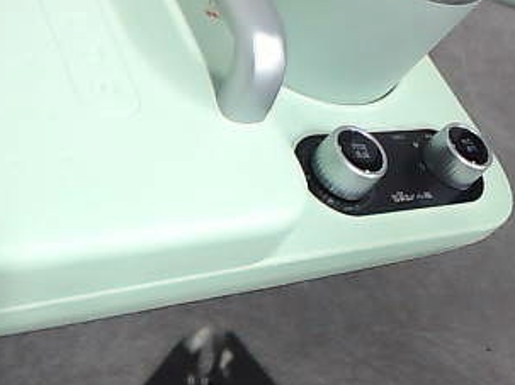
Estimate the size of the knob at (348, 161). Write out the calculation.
Actual size ~ 3.3 cm
Opposite edges: (325, 138), (373, 186)
Size in the image = sqrt((373 - 325)**2 + (186 - 138)**2) = 68 px
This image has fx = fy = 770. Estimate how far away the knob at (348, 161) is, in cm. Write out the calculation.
Distance = focal length * actual size / size in the image = 770 * 3.3 / 68 = 37.4 cm
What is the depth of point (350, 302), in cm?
42.2
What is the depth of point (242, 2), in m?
0.322
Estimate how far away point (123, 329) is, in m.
0.350
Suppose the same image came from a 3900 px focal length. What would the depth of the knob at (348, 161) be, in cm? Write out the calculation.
Distance = focal length * actual size / size in the image = 3900 * 3.3 / 68 = 189.3 cm
